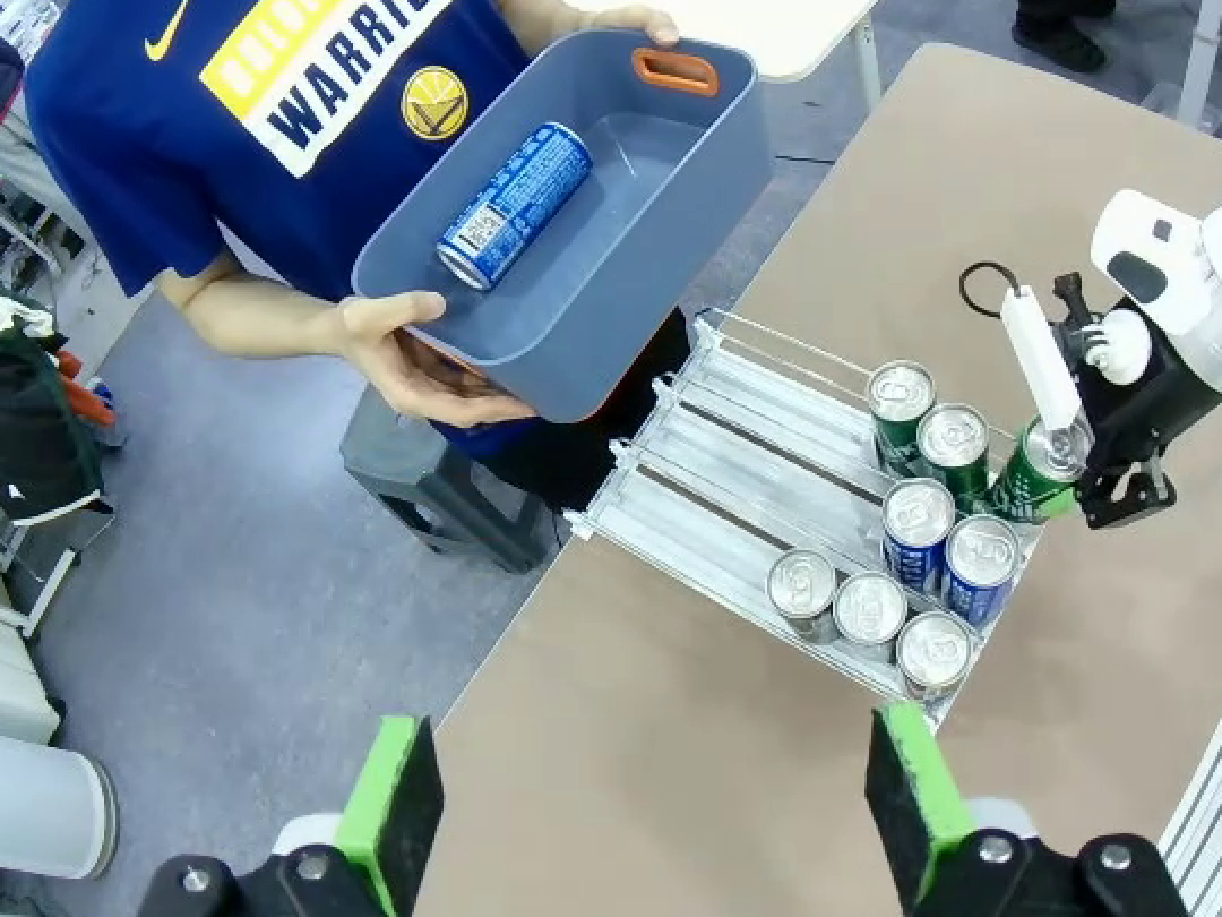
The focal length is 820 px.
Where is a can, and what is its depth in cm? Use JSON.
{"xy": [548, 168], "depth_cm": 58.0}
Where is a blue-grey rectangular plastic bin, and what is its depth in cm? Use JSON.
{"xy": [668, 123], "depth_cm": 62.6}
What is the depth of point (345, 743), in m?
1.74
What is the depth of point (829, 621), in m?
0.59
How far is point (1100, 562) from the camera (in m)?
0.62
